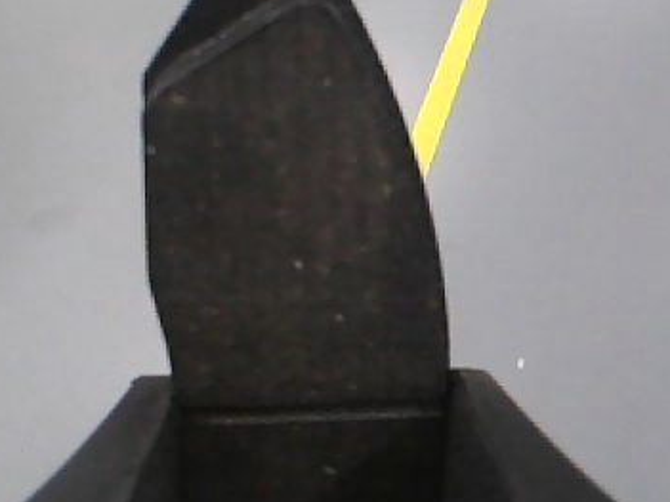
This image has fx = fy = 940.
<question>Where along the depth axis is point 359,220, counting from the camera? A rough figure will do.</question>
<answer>approx. 4 in</answer>
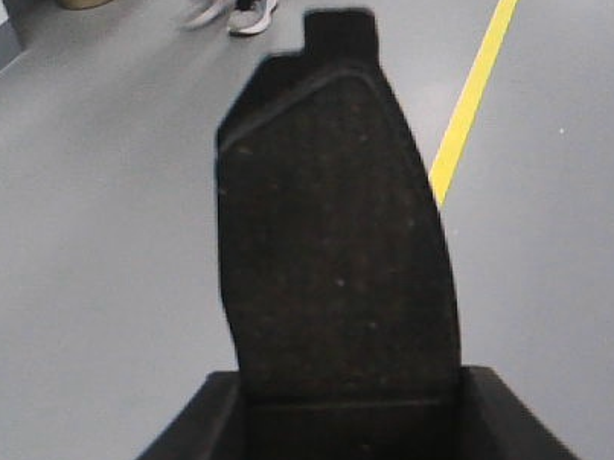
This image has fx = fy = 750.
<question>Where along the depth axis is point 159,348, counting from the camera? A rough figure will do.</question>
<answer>approx. 58 in</answer>
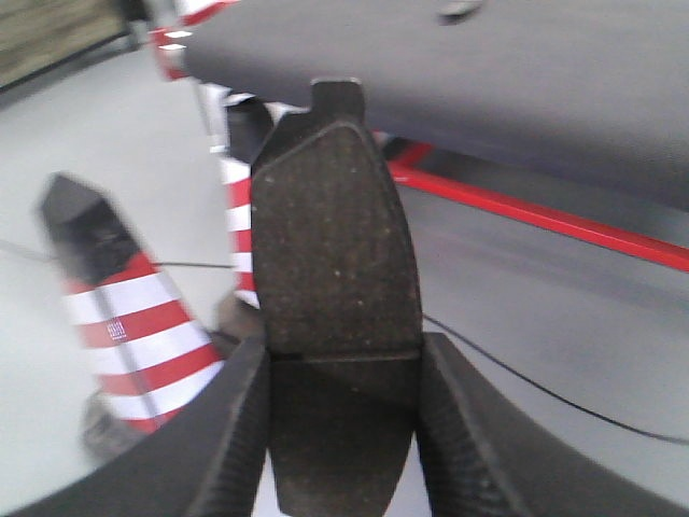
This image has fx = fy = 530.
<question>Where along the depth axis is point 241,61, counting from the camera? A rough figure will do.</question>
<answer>approx. 35 in</answer>
